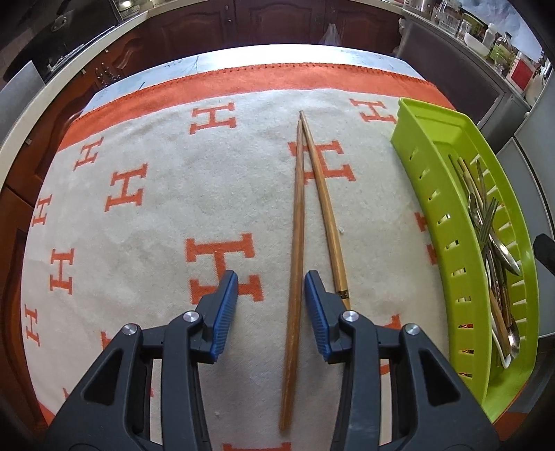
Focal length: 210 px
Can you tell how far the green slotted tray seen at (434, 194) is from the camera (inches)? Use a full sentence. The green slotted tray seen at (434, 194) has a depth from the camera of 5.0 inches.
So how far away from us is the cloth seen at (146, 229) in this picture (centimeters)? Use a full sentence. From the viewpoint of this photo, the cloth seen at (146, 229) is 14.3 centimeters away.
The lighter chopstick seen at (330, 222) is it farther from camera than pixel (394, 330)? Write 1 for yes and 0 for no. 1
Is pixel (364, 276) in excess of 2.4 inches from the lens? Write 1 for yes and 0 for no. 1
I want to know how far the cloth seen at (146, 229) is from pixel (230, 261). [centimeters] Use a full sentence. Between the cloth seen at (146, 229) and pixel (230, 261), the distance is 7.3 centimeters.
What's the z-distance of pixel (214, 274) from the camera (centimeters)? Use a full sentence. The range from the camera to pixel (214, 274) is 13.0 centimeters.
